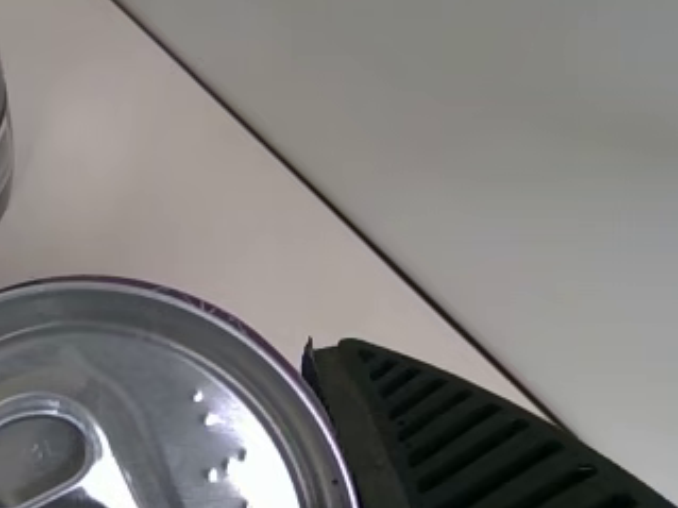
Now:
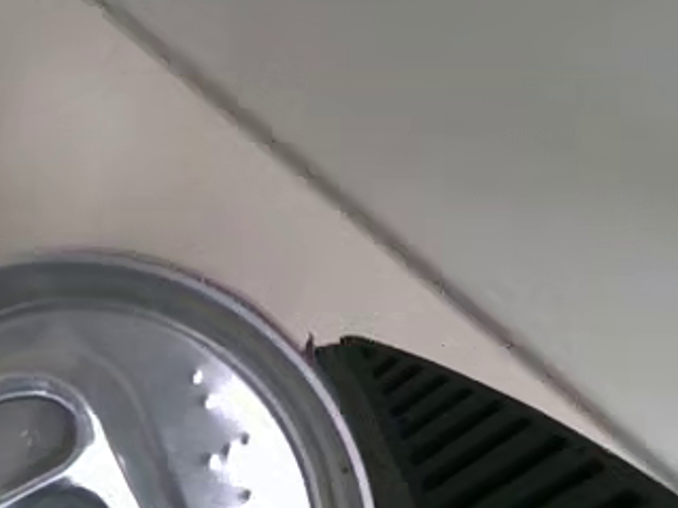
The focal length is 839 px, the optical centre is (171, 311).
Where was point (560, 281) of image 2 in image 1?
[521, 295]
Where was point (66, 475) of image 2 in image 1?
moved
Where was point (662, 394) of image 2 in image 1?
[601, 397]
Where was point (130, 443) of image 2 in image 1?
moved
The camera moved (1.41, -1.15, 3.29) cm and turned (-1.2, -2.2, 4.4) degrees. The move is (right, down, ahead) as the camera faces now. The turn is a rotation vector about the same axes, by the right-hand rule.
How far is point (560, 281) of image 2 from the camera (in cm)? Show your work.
Match in image 1: (521, 295)
Lens distortion: small
Corrected for the turn = (521, 295) rotated by (1.2, 2.2, -4.4) degrees = (557, 248)
Disparity in y = 248 − 281 = -33 px
Pixels from centre = 248 − 311 = -63 px
Depth = (focal length × move down − pixels from centre × move ahead) ÷ disparity = (839 × (-1.15) − (-63) × 3.29) ÷ (-33) = (-964.85 − (-207.27)) ÷ (-33) = -757.58 ÷ (-33) = 23.0 cm
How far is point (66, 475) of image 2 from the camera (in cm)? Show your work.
Match in image 1: it moved, so can't triangulate
Depth ≈ 7.8 cm
